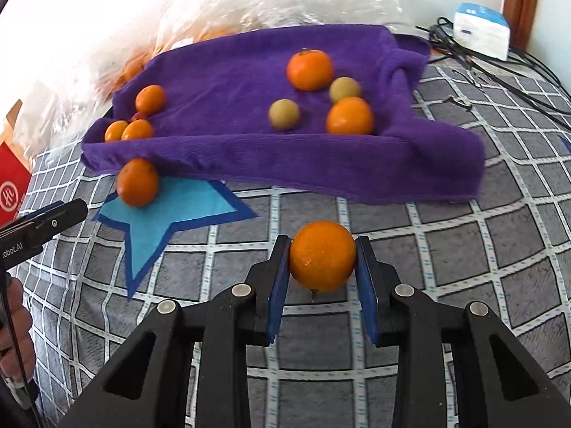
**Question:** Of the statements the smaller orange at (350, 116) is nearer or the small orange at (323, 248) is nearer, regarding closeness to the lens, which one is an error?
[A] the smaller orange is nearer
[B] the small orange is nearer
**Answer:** [A]

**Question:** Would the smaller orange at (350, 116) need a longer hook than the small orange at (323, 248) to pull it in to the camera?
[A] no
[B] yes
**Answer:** [B]

